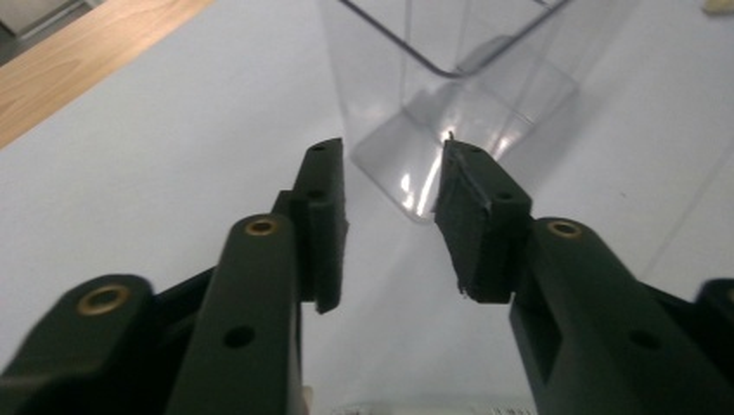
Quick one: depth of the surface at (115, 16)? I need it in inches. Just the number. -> 11.2
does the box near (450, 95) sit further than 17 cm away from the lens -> nope
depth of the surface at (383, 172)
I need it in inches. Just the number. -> 7.6
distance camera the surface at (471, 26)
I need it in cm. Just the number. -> 23.1
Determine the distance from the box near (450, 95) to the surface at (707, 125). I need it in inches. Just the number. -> 7.3
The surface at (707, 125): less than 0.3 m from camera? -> yep
